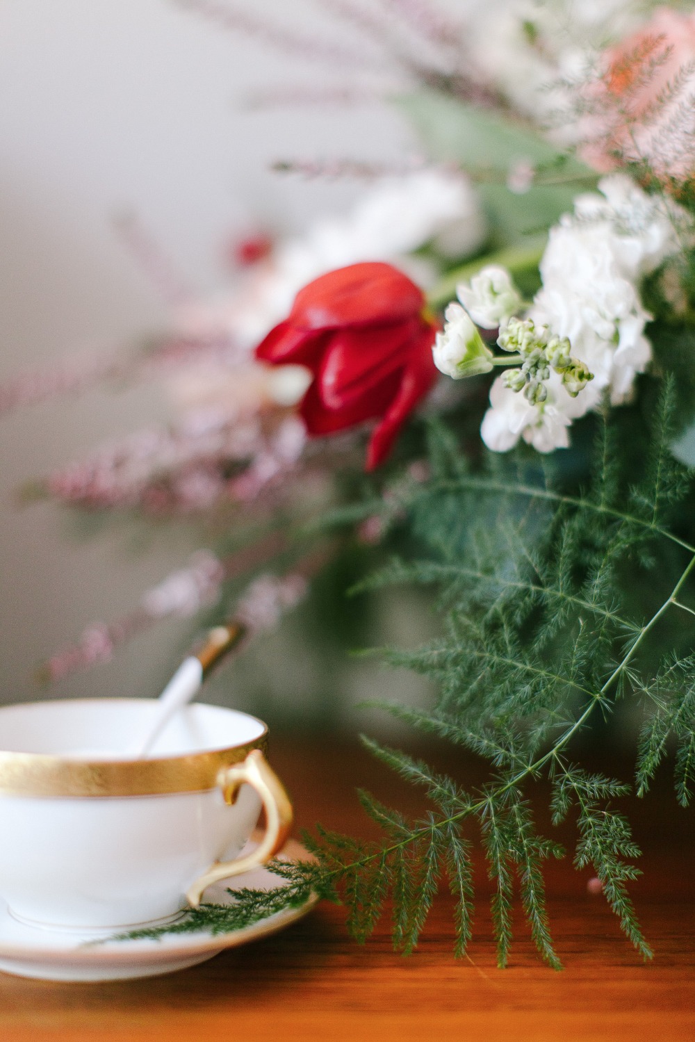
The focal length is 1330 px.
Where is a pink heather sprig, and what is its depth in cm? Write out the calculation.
Pixel: (183, 607)
Endpoints: (39, 669), (310, 569)
Apparent span = sqrt((310 - 39)^2 + (669 - 569)^2) = 289 px
Actual span ≈ 11.2 cm
Distance = focal length * actual span / apparent span = 1330 * 11.2 / 289 = 51.5 cm
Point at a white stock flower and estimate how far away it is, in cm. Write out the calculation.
Pixel: (590, 308)
Endpoints: (532, 444), (642, 192)
Apparent span = sqrt((642 - 532)^2 + (444 - 192)^2) = 275 px
Actual span ≈ 7.9 cm
Distance = focal length * actual span / apparent span = 1330 * 7.9 / 275 = 38.2 cm
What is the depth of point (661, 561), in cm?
41.5
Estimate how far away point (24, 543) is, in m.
0.65
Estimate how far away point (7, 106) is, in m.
0.64
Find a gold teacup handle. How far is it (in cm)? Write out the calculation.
Pixel: (273, 820)
Endpoints: (196, 908), (269, 766)
Apparent span = sqrt((269 - 196)^2 + (908 - 766)^2) = 160 px
Actual span ≈ 4.2 cm
Distance = focal length * actual span / apparent span = 1330 * 4.2 / 160 = 34.9 cm
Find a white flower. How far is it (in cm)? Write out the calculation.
Pixel: (363, 240)
Endpoints: (226, 308), (474, 192)
Apparent span = sqrt((474 - 226)^2 + (308 - 192)^2) = 274 px
Actual span ≈ 11.3 cm
Distance = focal length * actual span / apparent span = 1330 * 11.3 / 274 = 54.9 cm
